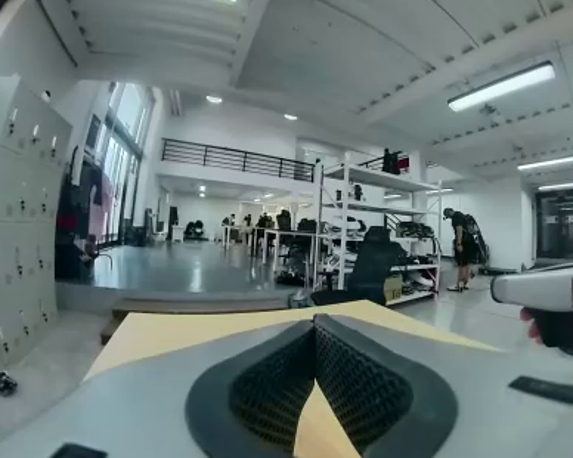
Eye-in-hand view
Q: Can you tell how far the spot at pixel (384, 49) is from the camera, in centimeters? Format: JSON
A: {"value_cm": 156.0}
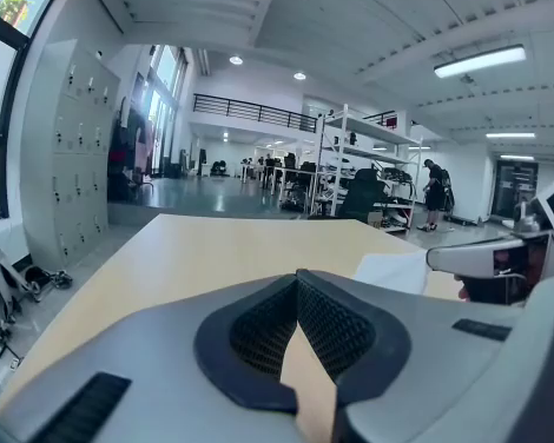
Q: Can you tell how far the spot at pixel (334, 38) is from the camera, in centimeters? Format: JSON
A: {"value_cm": 141.6}
